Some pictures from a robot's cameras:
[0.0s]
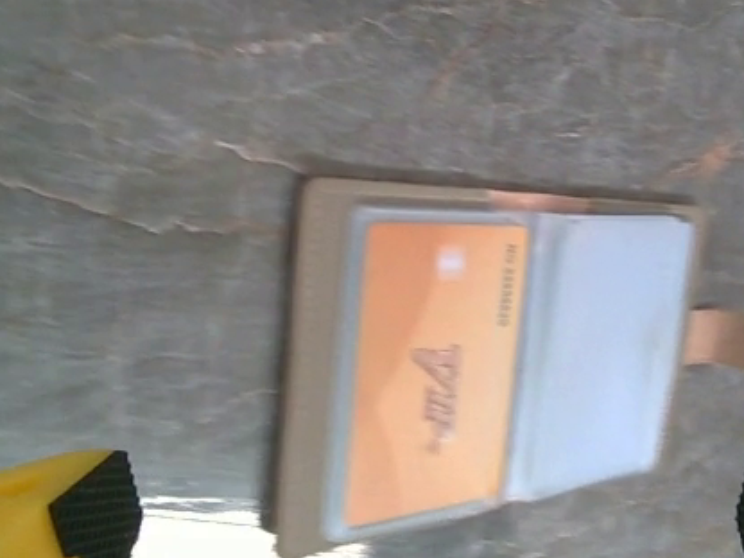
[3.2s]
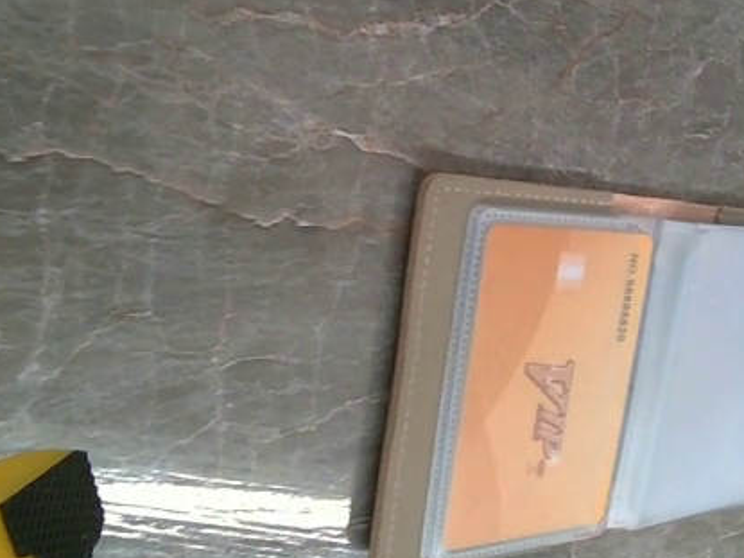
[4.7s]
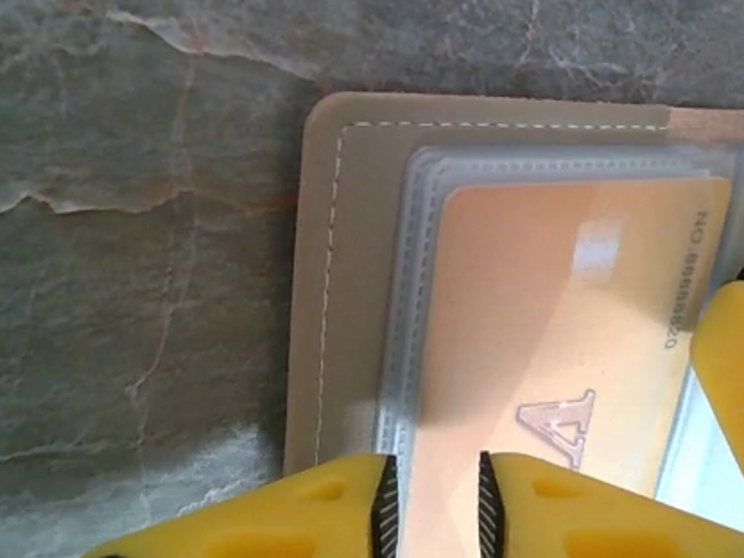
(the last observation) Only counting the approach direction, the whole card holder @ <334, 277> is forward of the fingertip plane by 0.4 inches.
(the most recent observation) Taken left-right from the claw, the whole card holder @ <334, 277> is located 0.5 inches to the left.
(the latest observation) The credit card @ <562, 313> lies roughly 1.2 inches from the fingertips.
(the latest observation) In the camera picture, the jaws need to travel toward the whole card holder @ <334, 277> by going up.
